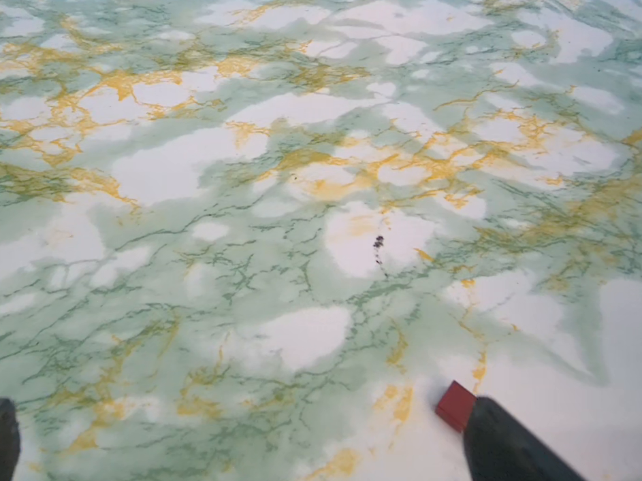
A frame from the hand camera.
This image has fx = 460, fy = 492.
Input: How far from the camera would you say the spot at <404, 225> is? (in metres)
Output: 0.256
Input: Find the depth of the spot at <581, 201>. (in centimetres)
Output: 29.0
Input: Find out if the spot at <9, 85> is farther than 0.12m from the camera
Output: Yes
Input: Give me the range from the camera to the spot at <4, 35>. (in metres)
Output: 0.288
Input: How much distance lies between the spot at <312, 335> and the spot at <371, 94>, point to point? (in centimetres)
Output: 17.4
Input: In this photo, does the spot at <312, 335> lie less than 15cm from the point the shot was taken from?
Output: No
